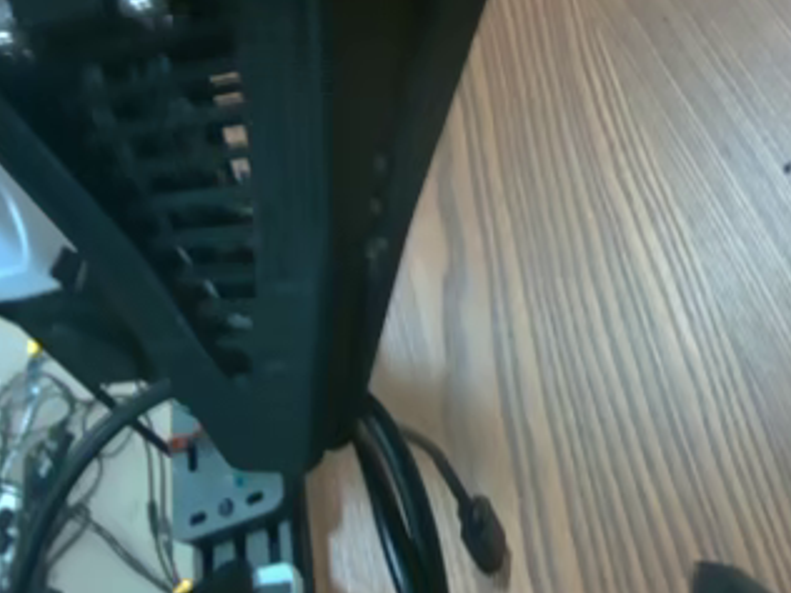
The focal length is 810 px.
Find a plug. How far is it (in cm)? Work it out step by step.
Pixel: (479, 519)
Opposite edges: (468, 503), (499, 571)
Size in the image = sqrt((499 - 468)**2 + (571 - 503)**2) = 75 px
Physical size ~ 3.5 cm
Distance = focal length * physical size / size in the image = 810 * 3.5 / 75 = 37.8 cm
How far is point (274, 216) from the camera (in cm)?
9.1
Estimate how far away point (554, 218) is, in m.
0.450
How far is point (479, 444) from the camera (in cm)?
40.6
